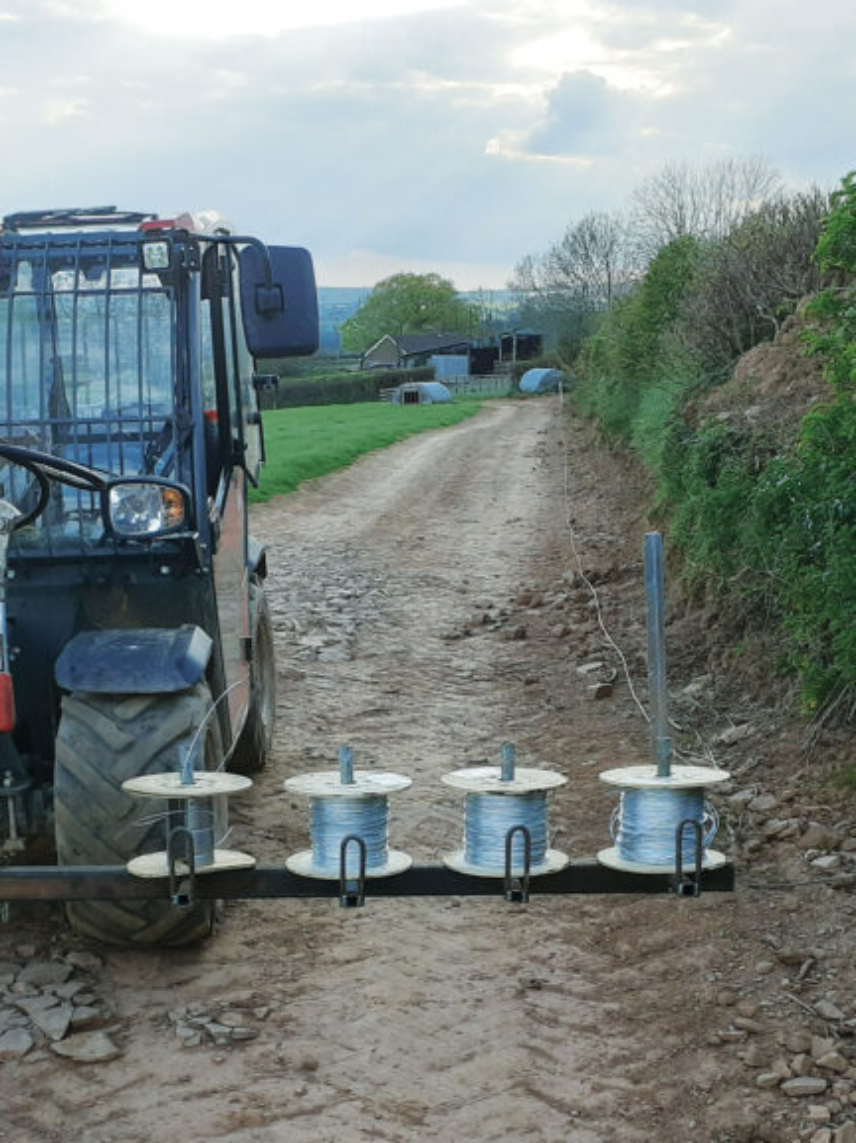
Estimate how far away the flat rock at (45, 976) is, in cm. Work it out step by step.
Edges: (17, 975), (72, 974)
Real size: about 21.6 cm
Size in the image = sqrt((72 - 17)^2 + (975 - 974)^2) = 55 px
Focal length: about 1440 px
Distance = focal length * real size / size in the image = 1440 * 21.6 / 55 = 565.5 cm
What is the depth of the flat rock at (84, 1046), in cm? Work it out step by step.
Edges: (52, 1052), (116, 1044)
Real size: about 22.7 cm
Size in the image = sqrt((116 - 52)^2 + (1052 - 1044)^2) = 64 px
Distance = focal length * real size / size in the image = 1440 * 22.7 / 64 = 510.8 cm
